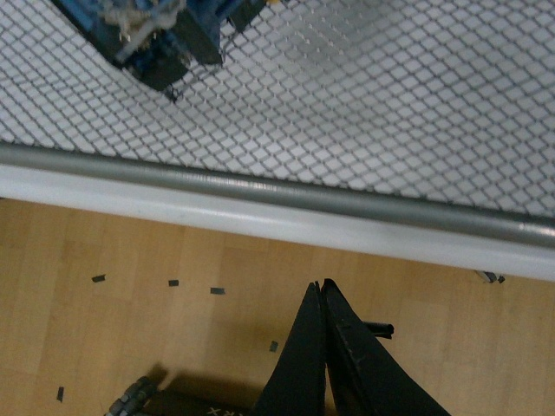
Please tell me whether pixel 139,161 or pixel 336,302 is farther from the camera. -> pixel 139,161
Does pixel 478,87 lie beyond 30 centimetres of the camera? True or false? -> False.
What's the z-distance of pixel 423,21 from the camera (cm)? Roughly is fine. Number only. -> 17
